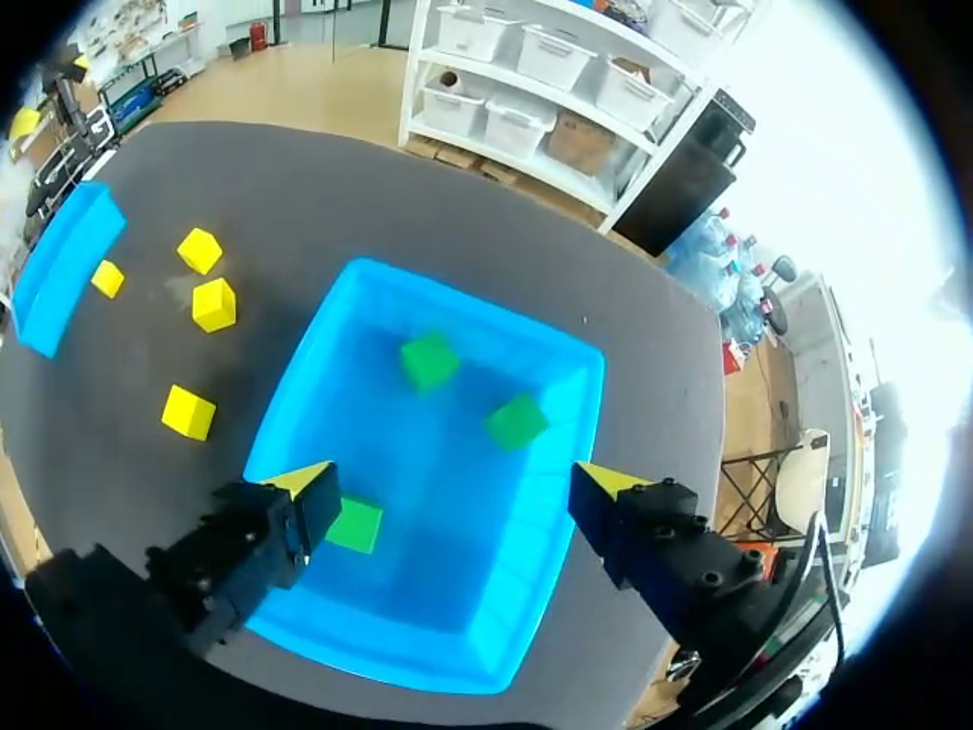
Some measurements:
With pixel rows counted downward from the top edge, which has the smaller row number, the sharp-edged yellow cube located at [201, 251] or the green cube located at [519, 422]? the sharp-edged yellow cube
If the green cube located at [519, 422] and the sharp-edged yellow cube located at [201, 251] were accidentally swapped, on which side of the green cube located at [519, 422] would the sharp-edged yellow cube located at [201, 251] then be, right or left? right
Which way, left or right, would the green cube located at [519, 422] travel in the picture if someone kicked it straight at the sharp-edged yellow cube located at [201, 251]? left
